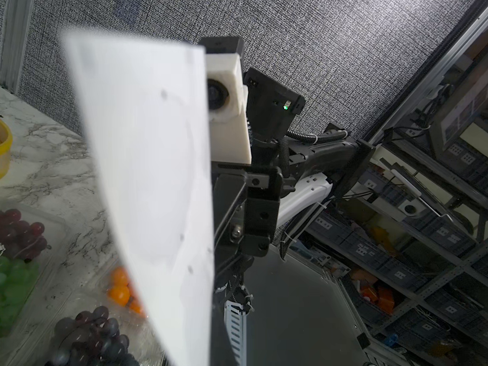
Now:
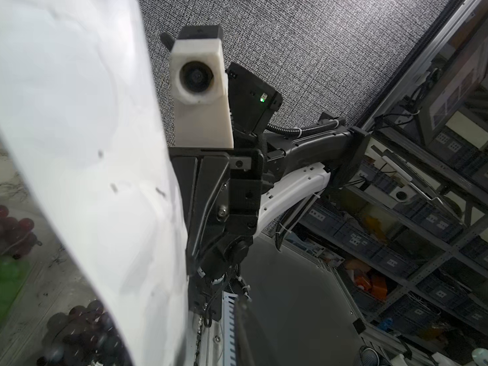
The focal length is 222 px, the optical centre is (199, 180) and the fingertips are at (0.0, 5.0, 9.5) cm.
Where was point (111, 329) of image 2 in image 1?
[115, 335]
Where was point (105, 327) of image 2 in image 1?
[109, 333]
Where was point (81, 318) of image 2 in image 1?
[87, 324]
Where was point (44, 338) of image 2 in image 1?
[51, 341]
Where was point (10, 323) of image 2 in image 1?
[20, 325]
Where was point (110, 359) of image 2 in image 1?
[113, 365]
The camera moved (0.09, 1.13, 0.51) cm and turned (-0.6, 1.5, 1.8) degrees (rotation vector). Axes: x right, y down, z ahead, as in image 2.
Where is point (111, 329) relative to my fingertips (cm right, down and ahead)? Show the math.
Match in image 1: (115, 335)
Lens distortion: small
With the camera's turn undone = (115, 335) rotated by (0.6, -1.5, -1.8) degrees = (114, 336)
Parallax in y = 336 − 329 = 7 px, too small to triangulate
Depth by eye ≈ 25.0 cm
Right of the camera ≈ -10.0 cm
Down from the camera ≈ 15.6 cm
Offset = (right, down, depth) − fingertips = (-10.0, 15.6, 25.0) − (0.0, 5.0, 9.5) = (-10.0, 10.6, 15.5) cm
Is that point where the fingertips would close? no
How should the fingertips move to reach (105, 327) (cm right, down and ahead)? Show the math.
Match in image 1: (109, 333)
Lens distortion: small
With the camera's turn undone = (109, 333) rotated by (0.6, -1.5, -1.8) degrees = (108, 334)
Parallax in y = 334 − 327 = 7 px, too small to triangulate
Depth by eye ≈ 24.3 cm
Right of the camera ≈ -10.4 cm
Down from the camera ≈ 15.0 cm
Offset = (right, down, depth) − fingertips = (-10.4, 15.0, 24.3) − (0.0, 5.0, 9.5) = (-10.4, 10.0, 14.8) cm
Is that point where the fingertips would close? no
